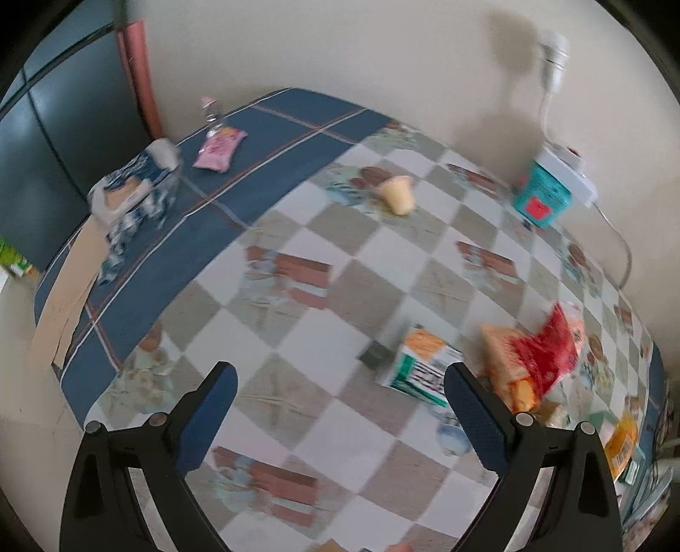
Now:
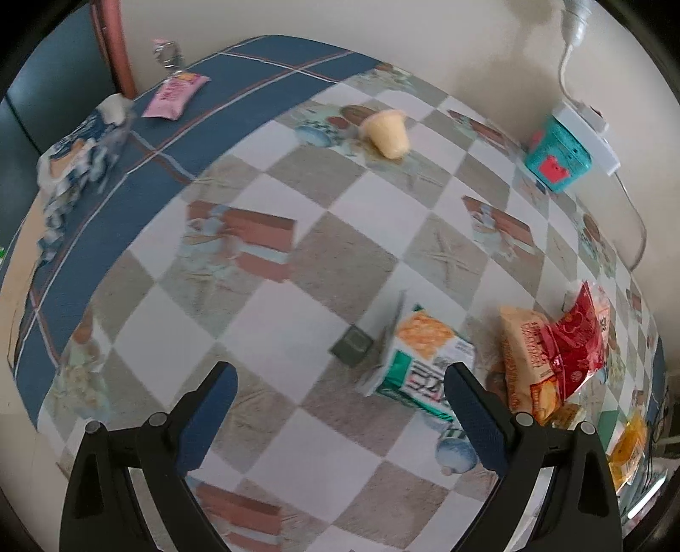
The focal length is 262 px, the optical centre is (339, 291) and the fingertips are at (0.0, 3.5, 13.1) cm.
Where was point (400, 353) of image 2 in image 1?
[407, 356]
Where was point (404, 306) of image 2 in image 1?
[409, 326]
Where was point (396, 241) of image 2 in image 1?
[403, 280]
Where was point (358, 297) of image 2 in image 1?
[376, 320]
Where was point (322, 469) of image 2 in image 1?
[351, 446]
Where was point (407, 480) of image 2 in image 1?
[416, 458]
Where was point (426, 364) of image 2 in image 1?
[425, 364]
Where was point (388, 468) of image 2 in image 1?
[401, 447]
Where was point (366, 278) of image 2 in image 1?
[382, 307]
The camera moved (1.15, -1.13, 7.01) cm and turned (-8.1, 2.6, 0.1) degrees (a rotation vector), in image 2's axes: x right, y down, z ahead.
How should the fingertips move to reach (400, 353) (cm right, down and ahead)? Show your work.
Match in image 1: (407, 356)
Lens distortion: small
Corrected for the turn = (407, 356) rotated by (8.1, -2.6, -0.1) degrees = (393, 317)
Parallax in y = 317 − 353 = -36 px
Pixels from centre = 317 − 291 = 26 px
Depth = (focal length × move down − pixels from centre × move ahead) ÷ parallax = (262 × (-1.13) − 26 × 7.01) ÷ (-36) = (-296.06 − 182.26) ÷ (-36) = -478.32 ÷ (-36) = 13.3 cm
Right of the camera ≈ 3.3 cm
Down from the camera ≈ 3.3 cm
From the fingertips = (right, down, depth) − fingertips = (3.3, 3.3, 13.3) − (0.0, 3.5, 13.1) = (3.3, -0.2, 0.2) cm
Would the fingertips close on that exact spot? maybe
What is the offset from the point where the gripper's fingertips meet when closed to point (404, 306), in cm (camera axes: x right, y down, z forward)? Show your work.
Match in image 1: (409, 326)
Lens distortion: small
Corrected for the turn = (409, 326) rotated by (8.1, -2.6, -0.1) degrees = (396, 288)
Parallax in y = 288 − 306 = -18 px
Pixels from centre = 288 − 291 = -3 px
Depth = (focal length × move down − pixels from centre × move ahead) ÷ parallax = (262 × (-1.13) − (-3) × 7.01) ÷ (-18) = (-296.06 − (-21.03)) ÷ (-18) = -275.03 ÷ (-18) = 15.3 cm
Right of the camera = (x − centre x) × depth ÷ focal length = (404 − 339) × 15.3 ÷ 262 = 3.8 cm
Down from the camera = (y − centre y) × depth ÷ focal length = (306 − 291) × 15.3 ÷ 262 = 0.9 cm
From the fingertips = (right, down, depth) − fingertips = (3.8, 0.9, 15.3) − (0.0, 3.5, 13.1) = (3.8, -2.6, 2.2) cm
Would the fingertips close on that exact spot? no
